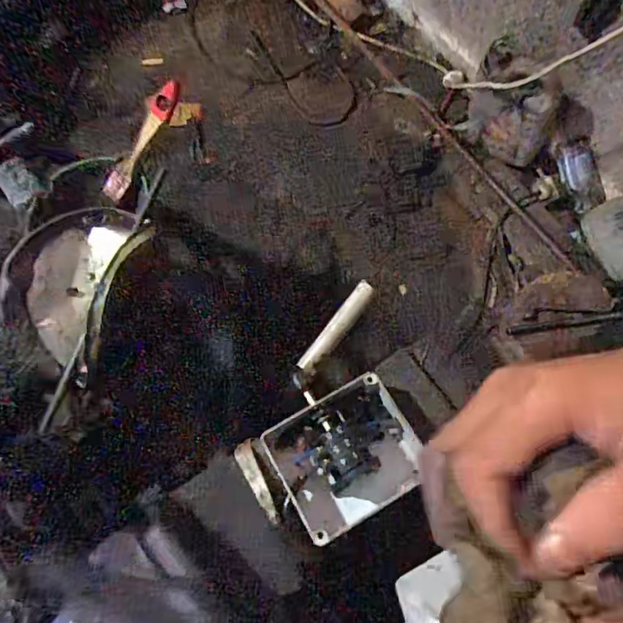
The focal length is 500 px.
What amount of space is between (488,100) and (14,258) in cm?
101.5

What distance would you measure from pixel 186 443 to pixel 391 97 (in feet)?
3.690

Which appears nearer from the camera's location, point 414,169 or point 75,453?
point 75,453

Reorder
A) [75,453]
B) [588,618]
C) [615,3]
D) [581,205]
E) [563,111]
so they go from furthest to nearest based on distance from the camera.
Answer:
[581,205] > [563,111] > [615,3] > [75,453] > [588,618]

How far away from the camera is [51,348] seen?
43.5 cm

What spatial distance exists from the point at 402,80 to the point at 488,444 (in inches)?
51.38

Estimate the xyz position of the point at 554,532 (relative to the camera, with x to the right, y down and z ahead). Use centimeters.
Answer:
(8.8, 8.0, 18.2)

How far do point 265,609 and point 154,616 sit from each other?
8.1cm

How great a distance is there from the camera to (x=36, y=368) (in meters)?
0.430

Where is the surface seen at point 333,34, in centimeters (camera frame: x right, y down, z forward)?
(5.7, -72.5, 131.8)

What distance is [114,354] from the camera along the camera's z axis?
46.2cm

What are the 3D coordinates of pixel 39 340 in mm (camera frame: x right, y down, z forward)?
(-234, 25, 433)

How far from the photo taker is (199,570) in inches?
15.44

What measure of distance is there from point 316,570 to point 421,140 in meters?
1.075

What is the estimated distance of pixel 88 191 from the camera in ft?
1.697

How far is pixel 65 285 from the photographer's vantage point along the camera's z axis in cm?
44.4

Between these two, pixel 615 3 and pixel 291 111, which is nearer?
pixel 615 3

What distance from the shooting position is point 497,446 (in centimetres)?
19.2

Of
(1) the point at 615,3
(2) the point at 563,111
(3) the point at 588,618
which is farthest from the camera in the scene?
(2) the point at 563,111

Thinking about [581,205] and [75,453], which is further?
[581,205]

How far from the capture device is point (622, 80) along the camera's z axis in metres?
0.961

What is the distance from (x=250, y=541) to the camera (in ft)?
1.375

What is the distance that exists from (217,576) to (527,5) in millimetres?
1110
